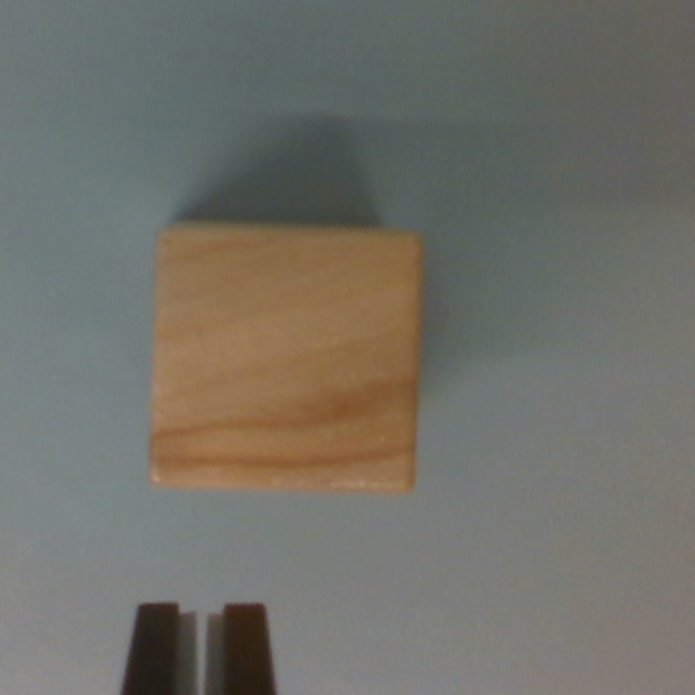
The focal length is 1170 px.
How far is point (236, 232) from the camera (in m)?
0.19
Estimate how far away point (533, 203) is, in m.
0.24
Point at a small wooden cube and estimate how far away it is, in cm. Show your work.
Position in the image: (284, 323)
Edge pixels: (155, 353), (417, 362)
Apparent span = √((417 - 155)² + (362 - 353)²) = 262 px
Physical span ≈ 4.3 cm
Distance from the camera = focal length · physical span / apparent span = 1170 · 4.3 / 262 = 19.2 cm
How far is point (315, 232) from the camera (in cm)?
19.3
